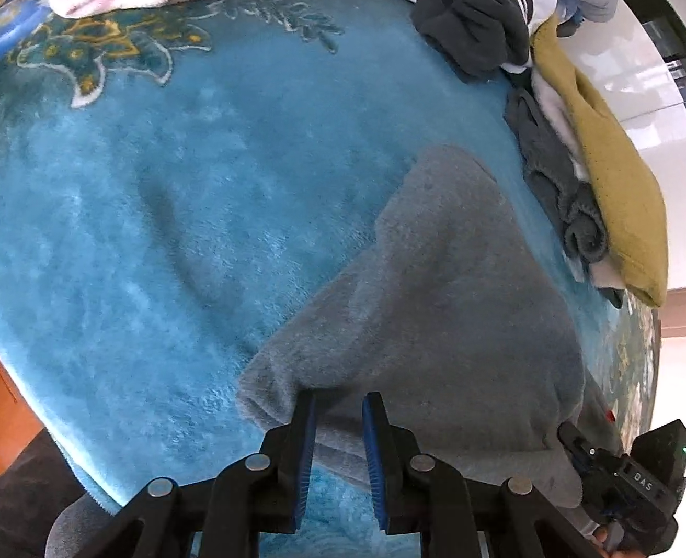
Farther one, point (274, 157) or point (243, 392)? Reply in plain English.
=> Measured from the camera, the farther of point (274, 157) and point (243, 392) is point (274, 157).
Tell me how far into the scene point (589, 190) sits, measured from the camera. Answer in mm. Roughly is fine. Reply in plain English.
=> Point (589, 190) sits 276 mm from the camera.
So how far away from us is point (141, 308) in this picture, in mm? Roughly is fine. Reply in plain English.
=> Point (141, 308) sits 104 mm from the camera.
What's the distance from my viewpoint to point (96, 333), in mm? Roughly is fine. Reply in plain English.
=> Seen from the camera, point (96, 333) lies at a depth of 93 mm.
